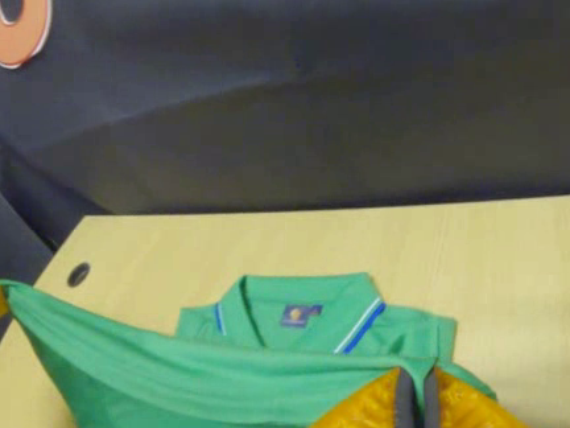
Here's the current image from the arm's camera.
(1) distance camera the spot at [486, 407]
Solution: 10.1 cm
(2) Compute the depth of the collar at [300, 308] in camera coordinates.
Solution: 40.1 cm
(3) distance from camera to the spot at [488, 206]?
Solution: 39.4 cm
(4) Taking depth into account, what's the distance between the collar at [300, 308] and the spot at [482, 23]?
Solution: 32.6 cm
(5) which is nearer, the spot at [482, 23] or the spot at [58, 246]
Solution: the spot at [482, 23]
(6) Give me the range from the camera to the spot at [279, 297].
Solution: 42.1 cm
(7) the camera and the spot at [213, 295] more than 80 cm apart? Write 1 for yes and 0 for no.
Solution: 0
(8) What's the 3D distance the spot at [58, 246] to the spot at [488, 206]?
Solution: 83.4 cm
